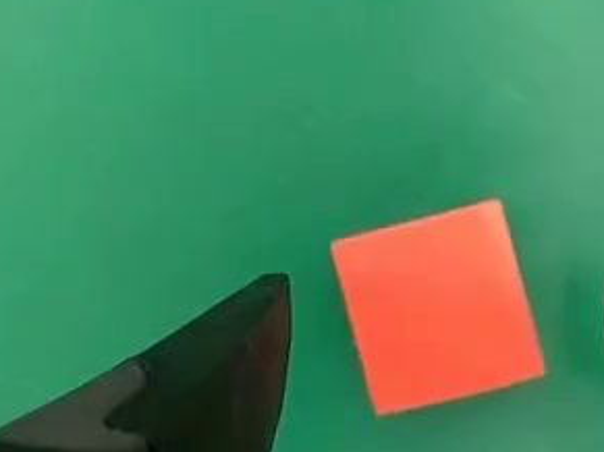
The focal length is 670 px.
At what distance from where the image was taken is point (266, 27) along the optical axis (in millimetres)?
136

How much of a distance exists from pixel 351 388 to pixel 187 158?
0.186ft

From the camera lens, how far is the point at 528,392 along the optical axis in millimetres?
126

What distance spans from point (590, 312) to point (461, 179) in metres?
0.035

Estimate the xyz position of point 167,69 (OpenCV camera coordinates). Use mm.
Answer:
(-27, -32, 141)

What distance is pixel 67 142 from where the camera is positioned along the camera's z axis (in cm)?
14.6

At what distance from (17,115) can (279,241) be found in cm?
6.3

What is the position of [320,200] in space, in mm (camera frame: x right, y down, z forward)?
(4, -5, 134)

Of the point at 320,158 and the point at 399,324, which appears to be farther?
the point at 320,158

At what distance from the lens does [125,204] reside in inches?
5.64

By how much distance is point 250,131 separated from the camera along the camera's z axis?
0.137 metres

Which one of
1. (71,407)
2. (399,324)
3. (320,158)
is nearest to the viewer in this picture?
(71,407)

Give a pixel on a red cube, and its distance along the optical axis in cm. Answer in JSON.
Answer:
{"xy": [436, 307], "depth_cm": 11.3}

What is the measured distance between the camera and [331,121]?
13.3cm

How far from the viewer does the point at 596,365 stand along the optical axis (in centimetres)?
12.3

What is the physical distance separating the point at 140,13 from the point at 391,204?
66 mm

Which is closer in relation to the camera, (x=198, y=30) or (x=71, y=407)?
(x=71, y=407)

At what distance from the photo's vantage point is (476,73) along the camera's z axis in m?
0.127
